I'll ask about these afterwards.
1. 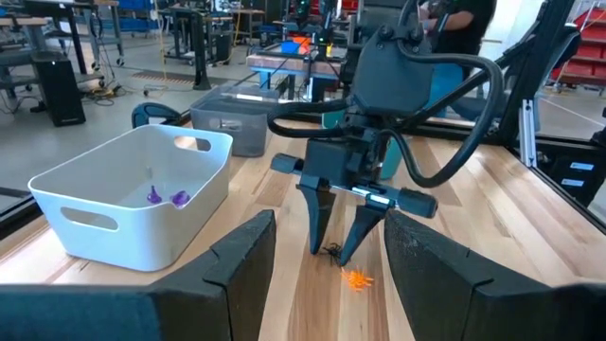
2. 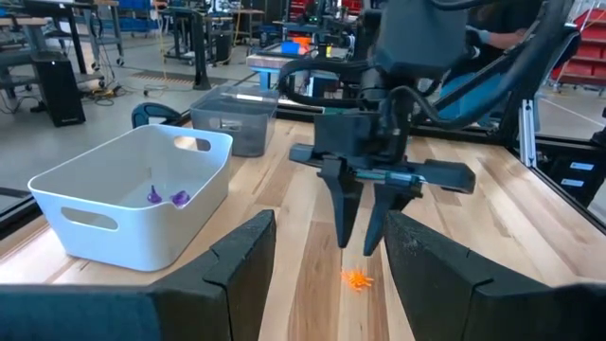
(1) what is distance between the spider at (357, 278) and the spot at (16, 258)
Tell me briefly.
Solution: Around 35.0 cm.
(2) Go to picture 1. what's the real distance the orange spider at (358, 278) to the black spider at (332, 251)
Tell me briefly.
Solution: Best guess: 4.6 cm.
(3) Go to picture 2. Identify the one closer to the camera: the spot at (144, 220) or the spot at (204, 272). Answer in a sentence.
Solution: The spot at (204, 272) is nearer the lens.
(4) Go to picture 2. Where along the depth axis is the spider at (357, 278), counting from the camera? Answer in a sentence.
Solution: It's about 32.0 cm away.
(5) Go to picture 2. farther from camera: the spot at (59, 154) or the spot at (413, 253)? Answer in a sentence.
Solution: I'd go with the spot at (59, 154).
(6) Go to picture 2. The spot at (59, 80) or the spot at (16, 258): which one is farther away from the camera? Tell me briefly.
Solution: The spot at (59, 80), I'd say.
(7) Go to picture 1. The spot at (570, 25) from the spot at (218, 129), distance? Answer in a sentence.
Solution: The distance is about 72.0 cm.
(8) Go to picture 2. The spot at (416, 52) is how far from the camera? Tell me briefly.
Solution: 21.8 cm.
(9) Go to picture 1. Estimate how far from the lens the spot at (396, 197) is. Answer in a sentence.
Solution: The camera is 29.5 cm from the spot at (396, 197).
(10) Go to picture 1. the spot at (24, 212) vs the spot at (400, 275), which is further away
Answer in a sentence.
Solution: The spot at (24, 212) lies farther out.
